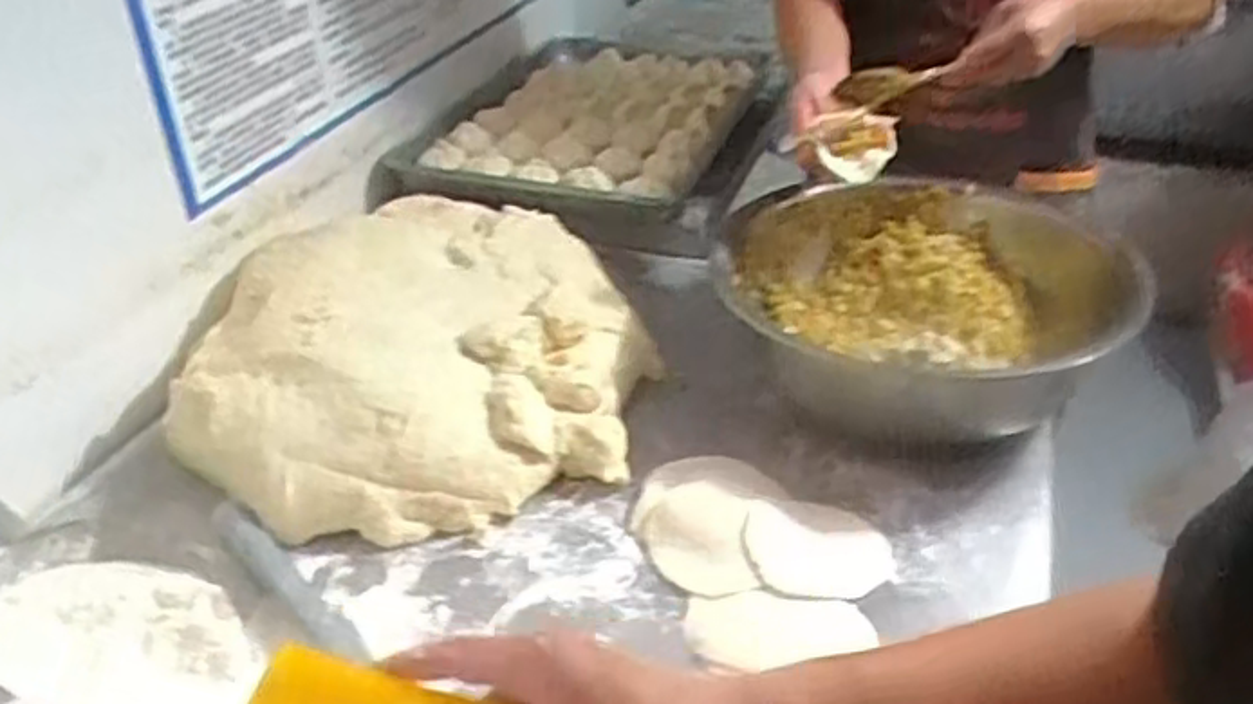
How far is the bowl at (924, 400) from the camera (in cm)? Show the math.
Endpoints: (713, 286), (1154, 309)
Physical size ≈ 42.5 cm
Size in the image = √((1154 - 713)² + (309 - 286)²) = 442 px
Focal length ≈ 1030 px
Distance = focal length · physical size / size in the image = 1030 · 42.5 / 442 = 99.0 cm
